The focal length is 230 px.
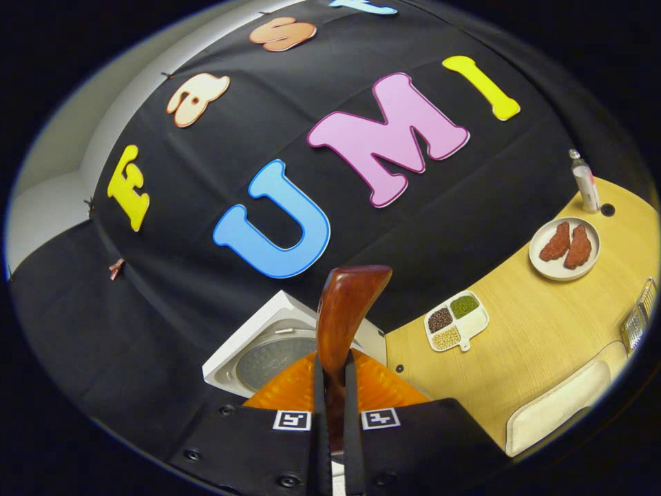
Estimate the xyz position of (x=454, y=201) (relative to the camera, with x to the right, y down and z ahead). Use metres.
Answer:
(0.336, -0.146, 0.523)

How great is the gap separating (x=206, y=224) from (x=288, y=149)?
368 mm

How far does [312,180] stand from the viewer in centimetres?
55.3

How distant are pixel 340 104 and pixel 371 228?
39.4cm

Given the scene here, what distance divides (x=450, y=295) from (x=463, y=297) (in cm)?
16.0

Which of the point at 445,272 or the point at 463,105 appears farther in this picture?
the point at 445,272

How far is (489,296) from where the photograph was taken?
1.432 feet

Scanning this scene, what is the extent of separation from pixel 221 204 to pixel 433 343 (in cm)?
73.5

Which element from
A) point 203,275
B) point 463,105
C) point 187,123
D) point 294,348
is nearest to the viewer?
point 294,348

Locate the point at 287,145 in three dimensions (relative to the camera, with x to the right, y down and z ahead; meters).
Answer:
(-0.114, -0.309, 0.519)

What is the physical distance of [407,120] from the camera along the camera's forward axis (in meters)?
0.45

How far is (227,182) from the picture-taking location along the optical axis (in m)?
0.57

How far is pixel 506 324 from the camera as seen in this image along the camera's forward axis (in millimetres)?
335

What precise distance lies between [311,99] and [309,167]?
224 millimetres

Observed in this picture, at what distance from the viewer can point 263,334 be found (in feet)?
0.84

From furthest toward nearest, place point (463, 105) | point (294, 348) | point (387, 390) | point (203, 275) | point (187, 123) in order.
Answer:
point (203, 275)
point (187, 123)
point (463, 105)
point (294, 348)
point (387, 390)

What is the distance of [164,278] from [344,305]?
88.3cm

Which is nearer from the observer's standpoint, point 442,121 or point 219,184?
point 442,121

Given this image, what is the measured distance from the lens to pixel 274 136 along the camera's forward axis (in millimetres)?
512

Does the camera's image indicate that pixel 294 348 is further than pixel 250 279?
No

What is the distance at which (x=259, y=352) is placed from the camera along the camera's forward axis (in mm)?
264

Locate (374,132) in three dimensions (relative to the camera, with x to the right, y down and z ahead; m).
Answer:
(0.111, -0.332, 0.481)

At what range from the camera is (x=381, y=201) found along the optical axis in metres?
0.56
